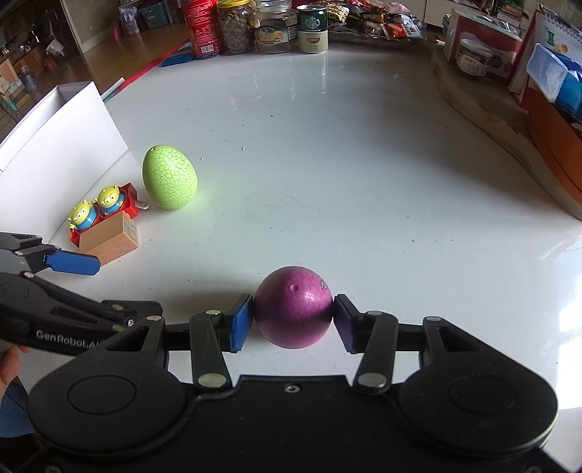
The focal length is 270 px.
- the spot at 215,174 depth: 27 centimetres
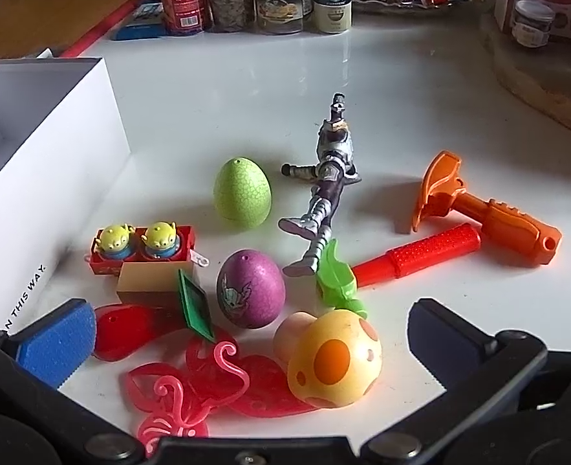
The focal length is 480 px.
- the spot at 235,60 depth: 61 centimetres
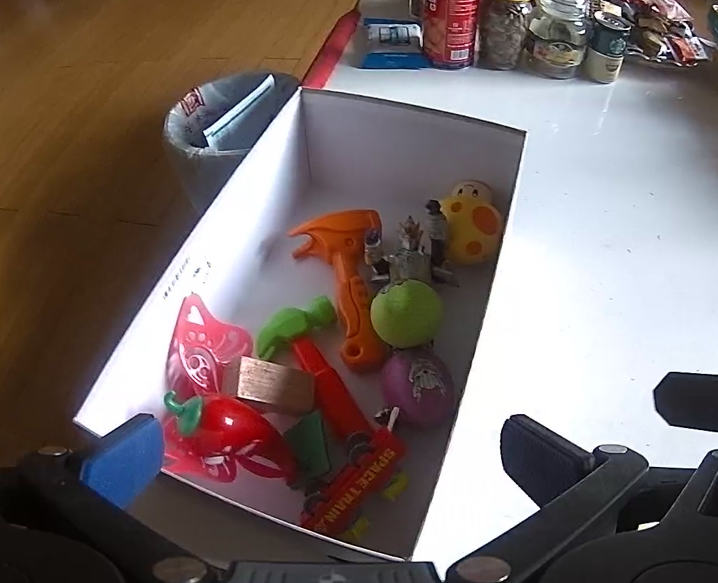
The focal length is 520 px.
- the spot at 342,499 depth: 29 centimetres
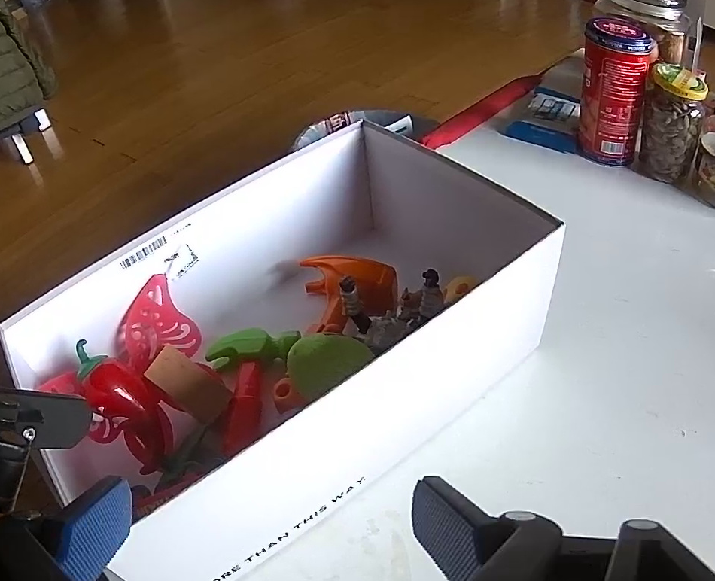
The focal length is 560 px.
- the spot at 53,106 depth: 174 centimetres
